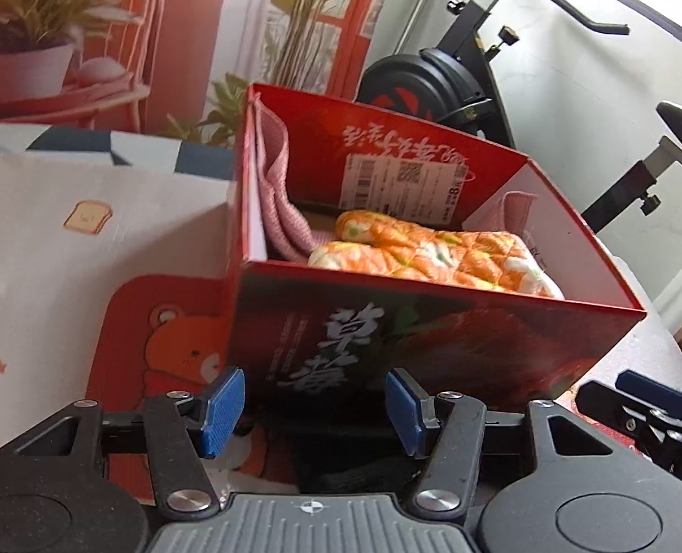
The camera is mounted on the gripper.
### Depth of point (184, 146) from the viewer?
47.7cm

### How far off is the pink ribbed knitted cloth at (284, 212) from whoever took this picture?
31.5cm

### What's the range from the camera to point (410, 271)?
32.3cm

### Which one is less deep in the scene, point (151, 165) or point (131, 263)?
point (131, 263)

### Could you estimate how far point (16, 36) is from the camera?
40.7cm

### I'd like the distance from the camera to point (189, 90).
69.7cm

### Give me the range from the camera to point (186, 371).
27.0cm

